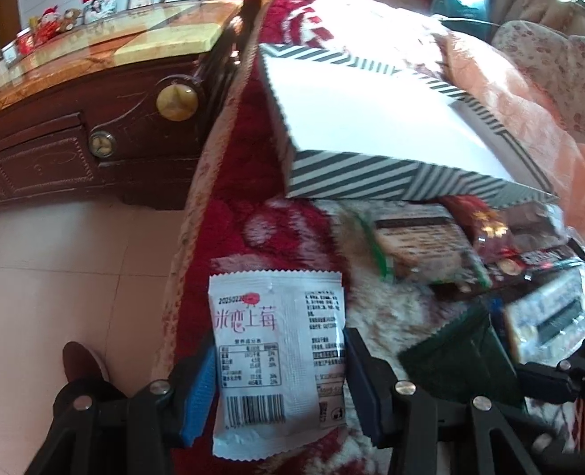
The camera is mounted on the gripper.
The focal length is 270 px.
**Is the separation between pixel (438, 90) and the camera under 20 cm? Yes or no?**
no

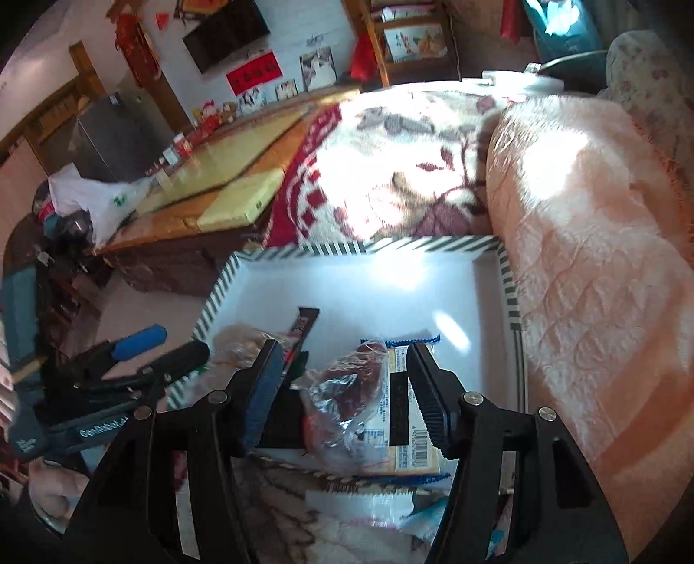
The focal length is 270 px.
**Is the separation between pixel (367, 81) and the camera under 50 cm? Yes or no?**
no

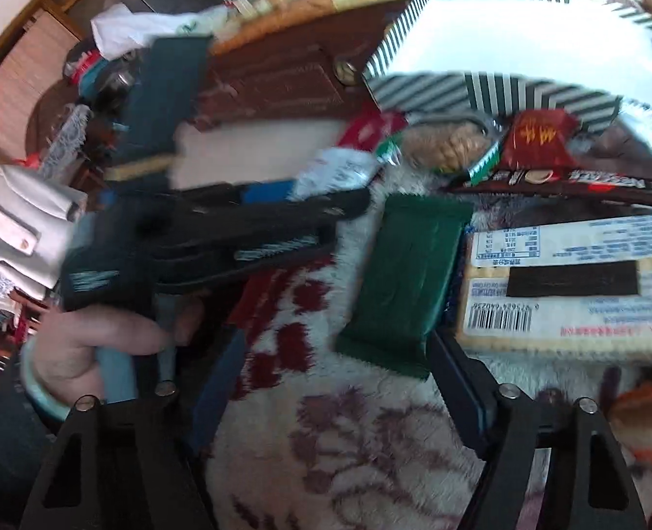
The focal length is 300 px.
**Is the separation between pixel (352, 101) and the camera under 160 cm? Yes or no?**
yes

